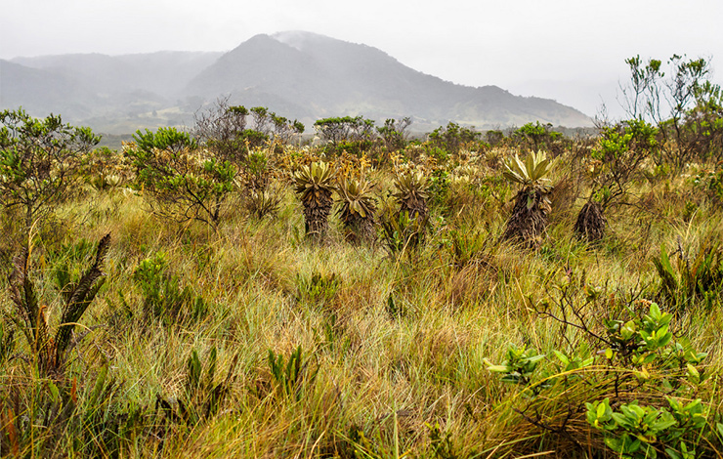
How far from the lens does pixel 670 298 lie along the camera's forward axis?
2395 mm

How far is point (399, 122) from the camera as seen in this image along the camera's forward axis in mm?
14750

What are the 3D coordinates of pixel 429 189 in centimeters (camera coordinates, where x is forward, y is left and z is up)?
(473, -95, 55)

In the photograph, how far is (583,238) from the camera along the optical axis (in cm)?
381

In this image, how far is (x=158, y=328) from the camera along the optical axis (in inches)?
80.4

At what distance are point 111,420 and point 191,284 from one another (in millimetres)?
1132

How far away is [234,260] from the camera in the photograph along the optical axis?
311cm

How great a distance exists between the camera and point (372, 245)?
12.0ft

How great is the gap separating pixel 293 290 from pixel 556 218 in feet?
12.6

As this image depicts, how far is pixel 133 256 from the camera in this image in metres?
3.34

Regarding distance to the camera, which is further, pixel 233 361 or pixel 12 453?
pixel 233 361

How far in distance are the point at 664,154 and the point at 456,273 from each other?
32.5 ft

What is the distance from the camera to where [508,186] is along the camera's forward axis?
5.63 m

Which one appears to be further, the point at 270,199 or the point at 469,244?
the point at 270,199

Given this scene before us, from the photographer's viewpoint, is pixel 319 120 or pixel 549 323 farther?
pixel 319 120

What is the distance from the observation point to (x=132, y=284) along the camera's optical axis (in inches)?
98.1

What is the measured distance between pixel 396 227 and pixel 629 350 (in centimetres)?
227

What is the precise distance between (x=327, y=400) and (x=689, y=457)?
1.22m

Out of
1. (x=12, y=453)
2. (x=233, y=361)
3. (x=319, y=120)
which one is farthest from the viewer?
(x=319, y=120)

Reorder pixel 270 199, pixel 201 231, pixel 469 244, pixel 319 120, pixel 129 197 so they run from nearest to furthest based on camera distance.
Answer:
pixel 469 244, pixel 201 231, pixel 270 199, pixel 129 197, pixel 319 120

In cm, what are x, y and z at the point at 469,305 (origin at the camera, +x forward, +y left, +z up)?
(250, -80, -56)

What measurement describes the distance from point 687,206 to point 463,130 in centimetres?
1394

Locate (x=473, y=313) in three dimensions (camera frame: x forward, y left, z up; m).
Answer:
(2.28, -0.75, -0.57)
